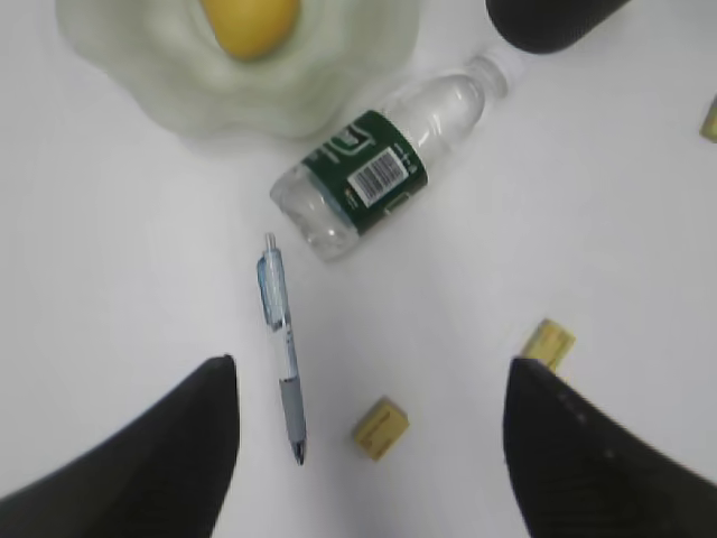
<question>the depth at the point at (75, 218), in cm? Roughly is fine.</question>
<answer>Approx. 34 cm.</answer>
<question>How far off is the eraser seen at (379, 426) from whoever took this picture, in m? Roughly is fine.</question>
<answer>Approx. 0.35 m.</answer>
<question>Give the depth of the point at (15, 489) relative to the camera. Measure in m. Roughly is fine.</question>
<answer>Approx. 0.33 m.</answer>
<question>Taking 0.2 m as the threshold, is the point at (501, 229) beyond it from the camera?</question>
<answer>Yes.</answer>
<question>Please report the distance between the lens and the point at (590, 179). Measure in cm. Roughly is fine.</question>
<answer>Approx. 38 cm.</answer>
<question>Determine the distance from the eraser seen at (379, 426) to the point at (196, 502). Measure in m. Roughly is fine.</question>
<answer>Approx. 0.27 m.</answer>
